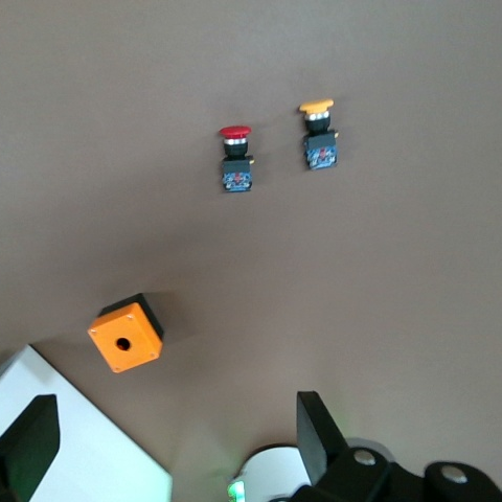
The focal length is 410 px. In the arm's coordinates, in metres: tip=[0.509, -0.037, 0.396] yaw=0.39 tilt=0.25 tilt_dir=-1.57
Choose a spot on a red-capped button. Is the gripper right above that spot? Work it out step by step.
Red-capped button: pixel (235, 131)
Going straight down, the gripper lands at: (222, 194)
Error right in the image: about 0.018 m
Error up in the image: about 0.082 m
Image right, in the arm's axes = (cos(yaw), sin(yaw)) = (cos(0.39), sin(0.39)) = (0.925, 0.380)
Image up, in the arm's axes = (-sin(yaw), cos(yaw)) = (-0.380, 0.925)
Move = error right * image right + error up * image up = 0.018 * (0.925, 0.380) + 0.082 * (-0.380, 0.925) = (-0.015, 0.083) m
Goal = tip + move = (0.509, -0.037) + (-0.015, 0.083) = (0.494, 0.046) m
Length of the move = sqrt((-0.015)^2 + 0.083^2) = 0.084 m
Lined up (within 0.02 m)? 0.084 >= 0.02, so no
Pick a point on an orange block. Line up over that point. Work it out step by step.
Orange block: pixel (126, 332)
Going straight down, the gripper lands at: (222, 194)
Error right in the image: about -0.127 m
Error up in the image: about -0.177 m
Image right, in the arm's axes = (cos(yaw), sin(yaw)) = (cos(0.39), sin(0.39)) = (0.925, 0.380)
Image up, in the arm's axes = (-sin(yaw), cos(yaw)) = (-0.380, 0.925)
Move = error right * image right + error up * image up = -0.127 * (0.925, 0.380) + (-0.177) * (-0.380, 0.925) = (-0.050, -0.212) m
Goal = tip + move = (0.509, -0.037) + (-0.050, -0.212) = (0.459, -0.249) m
Length of the move = sqrt((-0.050)^2 + (-0.212)^2) = 0.218 m
Lined up already (within 0.02 m)? 0.218 >= 0.02, so no
